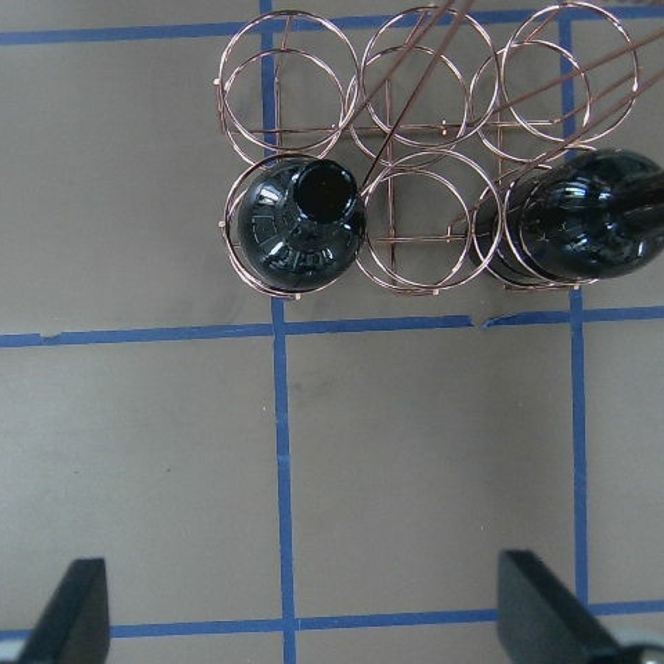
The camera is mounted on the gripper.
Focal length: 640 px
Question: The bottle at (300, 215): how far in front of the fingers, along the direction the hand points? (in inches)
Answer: About 4.2 inches.

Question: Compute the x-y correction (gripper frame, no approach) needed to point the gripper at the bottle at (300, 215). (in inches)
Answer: 0.3 inches right, 3.8 inches up.

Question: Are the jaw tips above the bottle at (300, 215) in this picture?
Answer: No.

